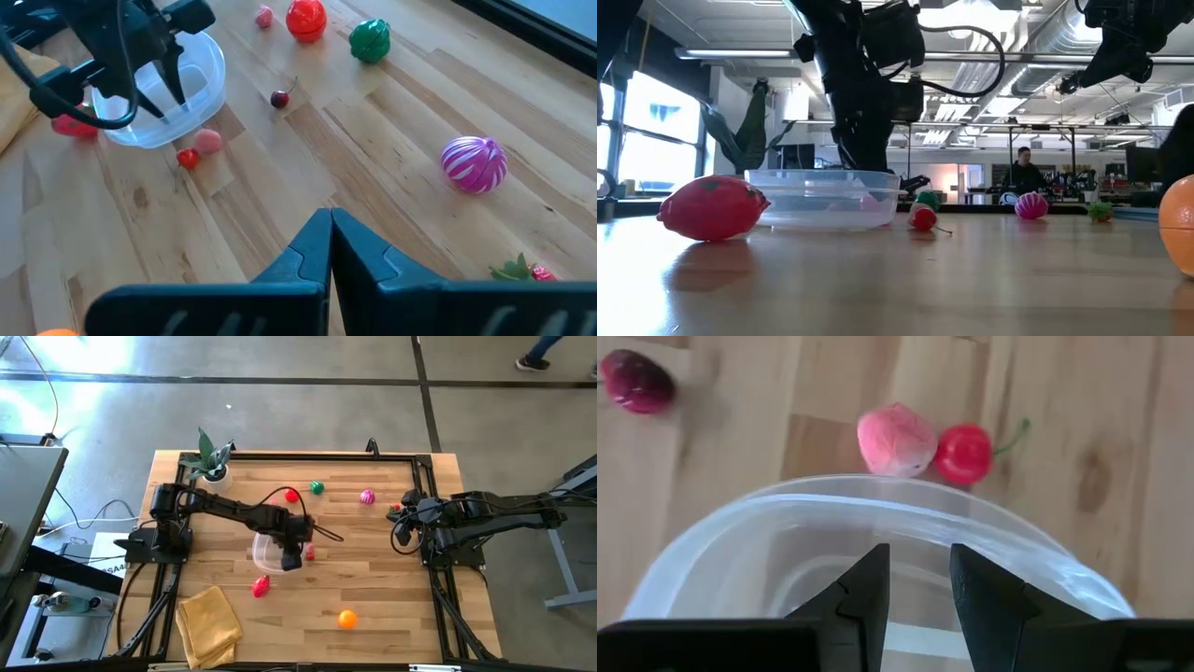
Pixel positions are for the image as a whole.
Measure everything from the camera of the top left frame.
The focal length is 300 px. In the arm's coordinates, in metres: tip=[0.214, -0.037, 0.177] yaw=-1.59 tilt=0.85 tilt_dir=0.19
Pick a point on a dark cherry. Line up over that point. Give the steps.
Dark cherry: pixel (279, 98)
Where the gripper would land: (363, 283)
Gap right in the picture ~ -0.084 m
Gap up in the picture ~ 0.221 m
Picture right, in the arm's axes = (cos(yaw), sin(yaw)) = (cos(-1.59), sin(-1.59)) = (-0.019, -1.000)
Picture up, in the arm's axes = (-sin(yaw), cos(yaw)) = (1.000, -0.019)
Move = gap right * picture right + gap up * picture up = -0.084 * (-0.019, -1.000) + 0.221 * (1.000, -0.019) = (0.223, 0.080) m
New position = tip + move = (0.214, -0.037) + (0.223, 0.080) = (0.437, 0.043) m
Length of the move = sqrt(0.223**2 + 0.080**2) = 0.237 m
Lined up already (within 0.02 m)? 0.237 >= 0.02, so no
